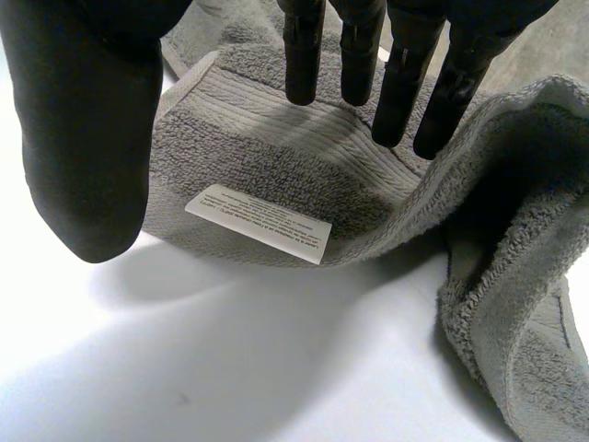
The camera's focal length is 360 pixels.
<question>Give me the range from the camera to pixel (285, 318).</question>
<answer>18.7 cm</answer>
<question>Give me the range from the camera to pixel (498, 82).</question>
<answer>60.9 cm</answer>
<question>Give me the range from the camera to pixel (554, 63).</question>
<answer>55.2 cm</answer>
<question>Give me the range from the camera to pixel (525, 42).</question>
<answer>57.3 cm</answer>
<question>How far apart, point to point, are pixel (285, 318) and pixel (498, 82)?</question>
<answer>61.9 cm</answer>
